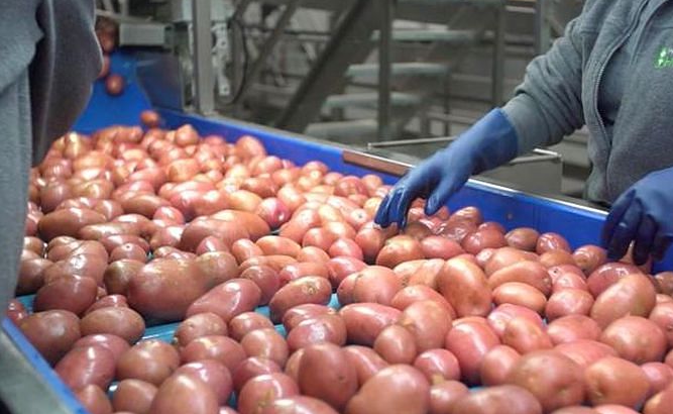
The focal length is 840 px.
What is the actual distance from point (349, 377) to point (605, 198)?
1.01m

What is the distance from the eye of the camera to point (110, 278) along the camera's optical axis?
1.38m

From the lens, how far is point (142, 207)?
1.89m

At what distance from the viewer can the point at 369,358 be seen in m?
1.00

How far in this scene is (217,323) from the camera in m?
1.18

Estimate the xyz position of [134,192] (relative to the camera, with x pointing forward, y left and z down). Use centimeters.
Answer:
(203, 49, -4)

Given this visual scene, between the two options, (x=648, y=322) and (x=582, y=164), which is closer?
(x=648, y=322)

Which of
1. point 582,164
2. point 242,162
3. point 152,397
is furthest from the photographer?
point 582,164

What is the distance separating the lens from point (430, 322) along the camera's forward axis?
112cm

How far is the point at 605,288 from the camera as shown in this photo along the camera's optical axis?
51.3 inches

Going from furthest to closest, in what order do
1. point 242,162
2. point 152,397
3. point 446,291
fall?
point 242,162 → point 446,291 → point 152,397

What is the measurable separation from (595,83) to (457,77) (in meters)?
4.65

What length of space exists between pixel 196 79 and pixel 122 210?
3.88 feet

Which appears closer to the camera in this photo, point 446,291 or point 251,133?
point 446,291

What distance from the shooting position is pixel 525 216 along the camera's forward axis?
1711 mm

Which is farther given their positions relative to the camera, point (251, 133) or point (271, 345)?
point (251, 133)

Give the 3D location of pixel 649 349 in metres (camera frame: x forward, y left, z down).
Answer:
(1.09, -0.41, 0.19)

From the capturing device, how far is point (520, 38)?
19.2ft

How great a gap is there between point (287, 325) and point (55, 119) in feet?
1.40

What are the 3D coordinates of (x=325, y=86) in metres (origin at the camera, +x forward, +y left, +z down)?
(4.92, 0.06, -0.70)

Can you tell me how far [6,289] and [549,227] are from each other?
1.10 metres

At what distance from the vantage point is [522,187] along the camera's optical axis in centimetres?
178

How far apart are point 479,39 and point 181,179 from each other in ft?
10.4
